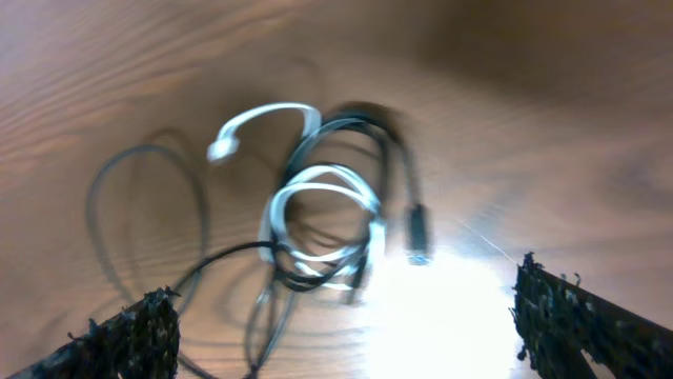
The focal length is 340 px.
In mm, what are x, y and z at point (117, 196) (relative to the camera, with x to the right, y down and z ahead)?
(-233, 9, 365)

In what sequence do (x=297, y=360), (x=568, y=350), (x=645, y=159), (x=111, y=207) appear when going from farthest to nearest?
(x=111, y=207)
(x=297, y=360)
(x=645, y=159)
(x=568, y=350)

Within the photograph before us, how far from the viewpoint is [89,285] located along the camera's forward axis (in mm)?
393

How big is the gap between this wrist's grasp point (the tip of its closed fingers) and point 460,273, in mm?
175

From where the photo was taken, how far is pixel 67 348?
64mm

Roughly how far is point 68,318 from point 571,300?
20.59 inches

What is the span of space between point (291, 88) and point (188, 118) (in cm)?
11.2

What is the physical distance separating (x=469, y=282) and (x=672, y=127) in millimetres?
148

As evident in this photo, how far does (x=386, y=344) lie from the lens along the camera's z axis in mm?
266

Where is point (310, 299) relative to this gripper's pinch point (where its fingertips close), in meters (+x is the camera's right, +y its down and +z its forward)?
(-0.019, 0.059, 0.193)

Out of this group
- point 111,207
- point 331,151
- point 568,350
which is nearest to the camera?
point 568,350

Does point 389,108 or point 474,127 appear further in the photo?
point 389,108

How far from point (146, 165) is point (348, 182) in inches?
8.55

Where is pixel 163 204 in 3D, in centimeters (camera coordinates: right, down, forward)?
(-17.0, 1.7, 34.1)

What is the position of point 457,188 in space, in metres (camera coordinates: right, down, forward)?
(0.087, 0.001, 0.238)

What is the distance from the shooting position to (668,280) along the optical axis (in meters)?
0.20

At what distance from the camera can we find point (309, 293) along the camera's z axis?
0.29m

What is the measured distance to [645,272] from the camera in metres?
0.20

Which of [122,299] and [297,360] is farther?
[122,299]

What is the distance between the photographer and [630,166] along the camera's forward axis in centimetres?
20.2

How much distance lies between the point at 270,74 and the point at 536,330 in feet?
0.86

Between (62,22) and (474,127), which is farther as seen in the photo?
(62,22)

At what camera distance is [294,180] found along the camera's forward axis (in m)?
0.28

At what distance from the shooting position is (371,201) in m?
0.26

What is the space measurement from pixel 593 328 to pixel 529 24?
0.699 ft

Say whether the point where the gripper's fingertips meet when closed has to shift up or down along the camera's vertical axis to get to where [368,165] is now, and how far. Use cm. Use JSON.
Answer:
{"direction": "up", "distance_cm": 5.2}

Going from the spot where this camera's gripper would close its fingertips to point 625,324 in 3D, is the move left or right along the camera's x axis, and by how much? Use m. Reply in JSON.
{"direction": "right", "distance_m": 0.052}
